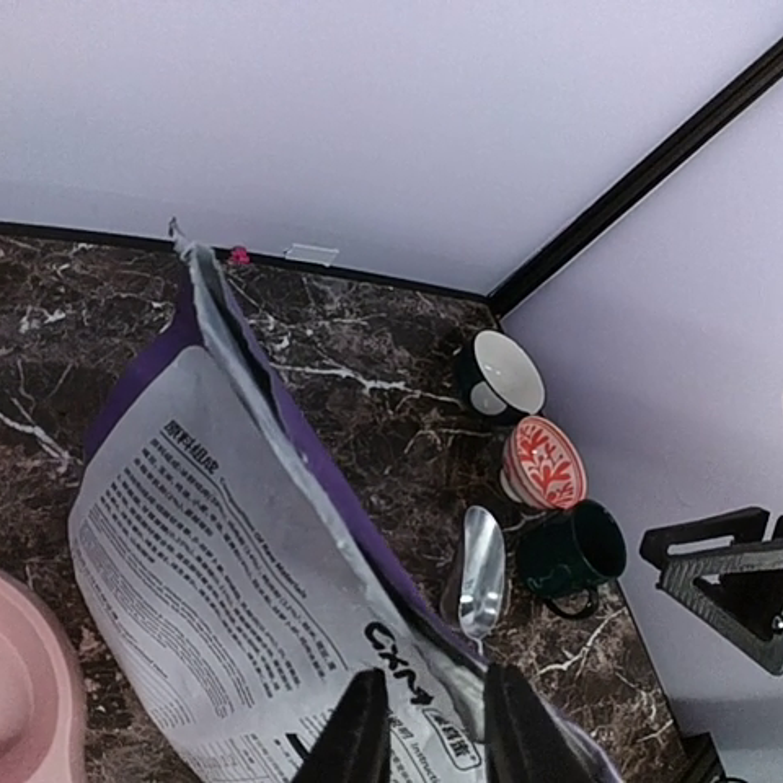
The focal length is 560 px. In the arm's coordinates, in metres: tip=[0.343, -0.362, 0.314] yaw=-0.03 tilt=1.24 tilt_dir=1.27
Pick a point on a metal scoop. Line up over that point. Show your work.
Metal scoop: at (473, 596)
Spot straight below the gripper: (188, 735)
Error right in the picture: about 0.253 m
Error up in the picture: about 0.162 m
Picture right, in the arm's axes = (cos(yaw), sin(yaw)) = (cos(-0.03), sin(-0.03)) = (1.000, -0.030)
Picture up, in the arm's axes = (-sin(yaw), cos(yaw)) = (0.030, 1.000)
Move = error right * picture right + error up * picture up = 0.253 * (1.000, -0.030) + 0.162 * (0.030, 1.000) = (0.258, 0.154) m
Goal = tip + move = (0.343, -0.362) + (0.258, 0.154) = (0.601, -0.208) m
Distance to move = sqrt(0.258^2 + 0.154^2) = 0.300 m
Lined up before moving (within 0.02 m)? 0.300 >= 0.02, so no
